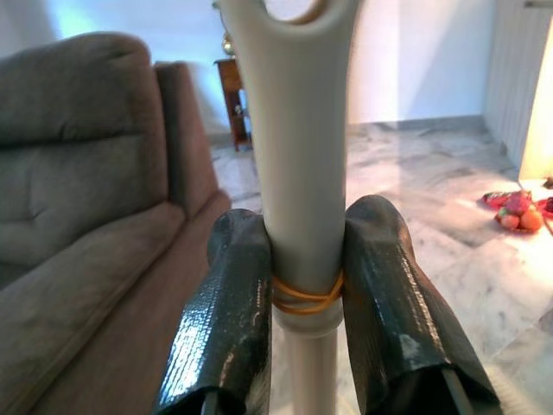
<question>Camera-to-handle at (299, 163) range?</question>
<answer>The camera is 7.2 centimetres from the handle at (299, 163).</answer>
<question>Is the spot at pixel (525, 311) nearer to the camera than the spot at pixel (108, 262), or the other way round?</question>
<answer>Pretty sure it's the spot at pixel (108, 262).</answer>
<question>What depth would a depth sensor at the camera report for the spot at pixel (287, 198)?</question>
<answer>Roughly 7.7 centimetres.</answer>
<question>Find the depth of the spot at pixel (32, 70).</question>
<answer>About 80.7 centimetres from the camera.</answer>
<question>distance from the handle at (299, 163) to the spot at pixel (157, 159)?</question>
<answer>Around 84.7 centimetres, point to point.</answer>
<question>Of the spot at pixel (157, 159) and the spot at pixel (270, 229), which has the smaller depth?</question>
<answer>Pretty sure it's the spot at pixel (270, 229).</answer>
